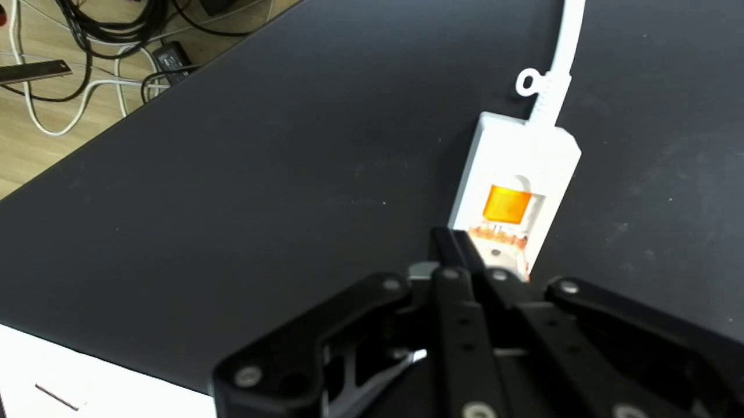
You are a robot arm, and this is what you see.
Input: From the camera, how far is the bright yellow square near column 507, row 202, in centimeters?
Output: 23
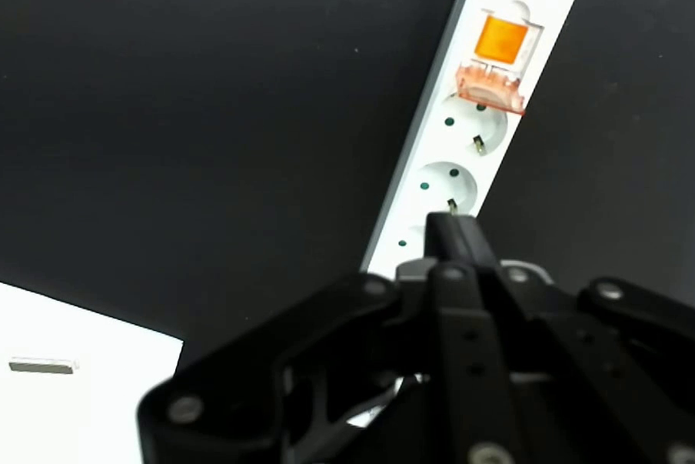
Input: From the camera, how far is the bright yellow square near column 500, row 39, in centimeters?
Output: 28
